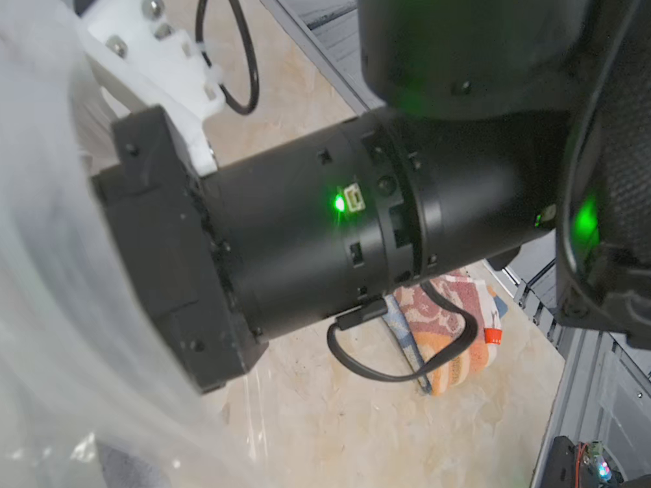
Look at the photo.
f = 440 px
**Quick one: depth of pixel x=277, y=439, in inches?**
13.0

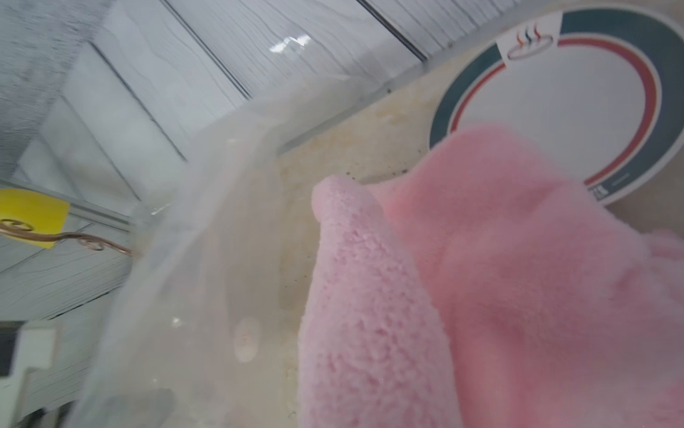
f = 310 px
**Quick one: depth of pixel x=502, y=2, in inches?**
12.7

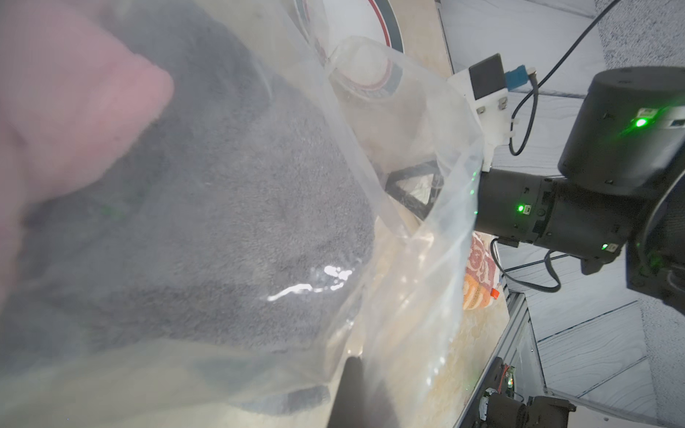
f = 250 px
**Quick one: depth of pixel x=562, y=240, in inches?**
7.3

